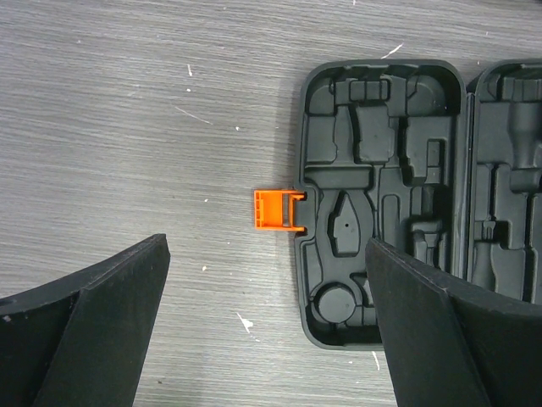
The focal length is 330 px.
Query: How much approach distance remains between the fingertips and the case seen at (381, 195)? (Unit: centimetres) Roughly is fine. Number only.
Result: 12
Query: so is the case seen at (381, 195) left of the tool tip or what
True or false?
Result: False.
